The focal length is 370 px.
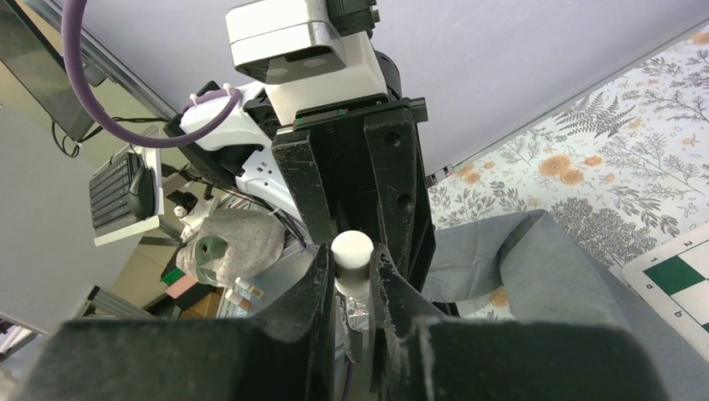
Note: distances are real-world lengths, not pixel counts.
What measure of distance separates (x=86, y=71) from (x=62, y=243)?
5.632ft

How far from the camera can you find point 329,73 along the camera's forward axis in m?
0.180

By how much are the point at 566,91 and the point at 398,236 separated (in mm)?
718

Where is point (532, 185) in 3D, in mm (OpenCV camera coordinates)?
(286, -23, 592)

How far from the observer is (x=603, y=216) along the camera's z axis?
1.594 ft

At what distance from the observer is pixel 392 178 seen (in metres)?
0.182

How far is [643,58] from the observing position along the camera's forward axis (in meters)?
0.639

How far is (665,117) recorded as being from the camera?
0.526m

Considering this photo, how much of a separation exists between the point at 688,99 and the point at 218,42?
2.432 ft

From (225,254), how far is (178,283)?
64.39 inches

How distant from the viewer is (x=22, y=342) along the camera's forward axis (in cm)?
209.2

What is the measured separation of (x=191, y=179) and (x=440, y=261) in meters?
0.586

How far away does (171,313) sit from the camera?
2.417 metres

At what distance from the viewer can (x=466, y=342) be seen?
0.032m

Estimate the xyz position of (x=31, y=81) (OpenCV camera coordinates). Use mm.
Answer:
(-589, -217, 672)

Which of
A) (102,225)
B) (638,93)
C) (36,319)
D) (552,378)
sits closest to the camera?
(552,378)

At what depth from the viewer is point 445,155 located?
0.823 m

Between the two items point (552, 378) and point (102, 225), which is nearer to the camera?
point (552, 378)

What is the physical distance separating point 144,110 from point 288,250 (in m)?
0.442

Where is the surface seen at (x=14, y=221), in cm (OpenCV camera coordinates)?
(-165.7, 10.0, 178.5)

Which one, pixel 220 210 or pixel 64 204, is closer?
pixel 220 210

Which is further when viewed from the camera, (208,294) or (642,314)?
(208,294)

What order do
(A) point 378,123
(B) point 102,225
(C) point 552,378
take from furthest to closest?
(B) point 102,225, (A) point 378,123, (C) point 552,378
